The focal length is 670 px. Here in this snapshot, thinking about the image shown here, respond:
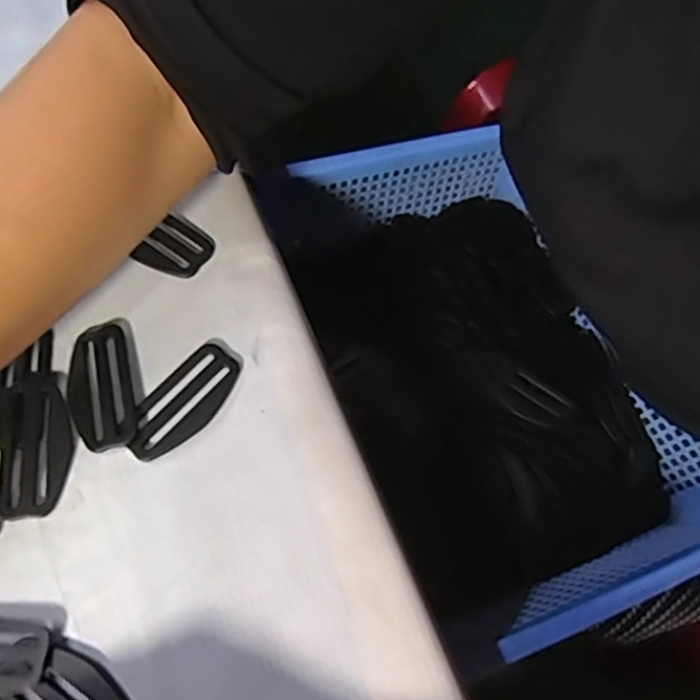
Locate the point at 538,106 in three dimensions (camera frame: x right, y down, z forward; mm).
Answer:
(70, -90, 251)

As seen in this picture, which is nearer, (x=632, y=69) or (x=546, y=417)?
(x=632, y=69)

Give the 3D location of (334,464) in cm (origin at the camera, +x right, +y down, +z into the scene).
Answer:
(-0.7, 5.0, 29.4)

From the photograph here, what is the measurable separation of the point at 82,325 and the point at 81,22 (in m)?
0.13

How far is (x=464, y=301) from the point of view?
1.515ft

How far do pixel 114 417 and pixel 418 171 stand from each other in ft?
0.88

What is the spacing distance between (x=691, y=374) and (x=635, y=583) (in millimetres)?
142

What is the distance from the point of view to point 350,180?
0.44 meters

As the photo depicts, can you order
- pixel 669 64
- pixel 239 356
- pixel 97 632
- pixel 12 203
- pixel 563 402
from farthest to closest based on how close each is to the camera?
pixel 563 402, pixel 239 356, pixel 97 632, pixel 12 203, pixel 669 64

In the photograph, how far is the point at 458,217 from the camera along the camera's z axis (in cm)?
50.2

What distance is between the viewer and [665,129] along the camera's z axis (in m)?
0.21

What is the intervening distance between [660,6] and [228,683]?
0.28 meters

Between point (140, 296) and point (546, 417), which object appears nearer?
point (140, 296)

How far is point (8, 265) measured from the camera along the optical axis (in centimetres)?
23.8

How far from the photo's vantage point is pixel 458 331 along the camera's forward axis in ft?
1.45

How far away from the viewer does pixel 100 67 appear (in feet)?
0.79

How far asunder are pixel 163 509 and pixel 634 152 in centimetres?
22.6

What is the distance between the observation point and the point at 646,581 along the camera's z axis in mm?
343

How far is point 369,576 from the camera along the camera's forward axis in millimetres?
276

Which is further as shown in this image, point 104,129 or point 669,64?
point 104,129

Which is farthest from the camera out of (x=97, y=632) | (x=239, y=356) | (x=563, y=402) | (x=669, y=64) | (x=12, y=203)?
(x=563, y=402)

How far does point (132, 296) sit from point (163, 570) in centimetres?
12.9

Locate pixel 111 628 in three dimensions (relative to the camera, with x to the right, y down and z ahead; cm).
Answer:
(-9.5, 11.1, 26.6)
